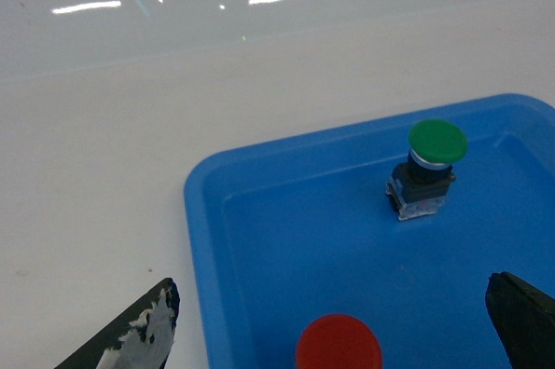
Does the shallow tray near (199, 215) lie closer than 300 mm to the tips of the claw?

yes

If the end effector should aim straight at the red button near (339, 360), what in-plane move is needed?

right: 6 mm / down: 68 mm

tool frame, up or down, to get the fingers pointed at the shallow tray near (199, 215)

down

